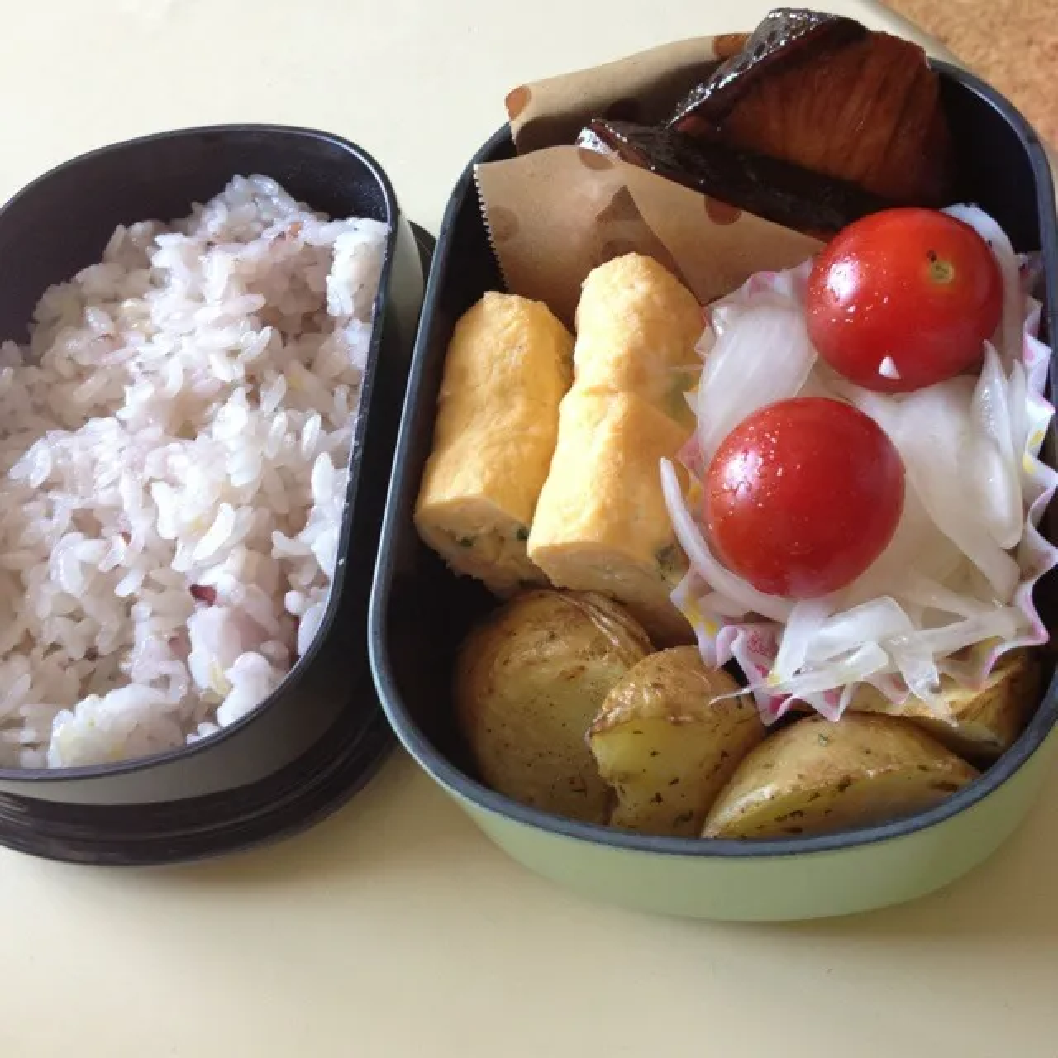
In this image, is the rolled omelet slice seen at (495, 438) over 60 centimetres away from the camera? Nope.
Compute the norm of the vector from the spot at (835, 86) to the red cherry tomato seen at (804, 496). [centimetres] 8.3 centimetres.
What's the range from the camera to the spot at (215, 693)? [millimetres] 325 millimetres.
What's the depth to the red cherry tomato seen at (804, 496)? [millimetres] 280 millimetres.
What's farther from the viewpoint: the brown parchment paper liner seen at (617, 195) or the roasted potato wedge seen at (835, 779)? The brown parchment paper liner.
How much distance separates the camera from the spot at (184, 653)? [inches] 13.2 inches.
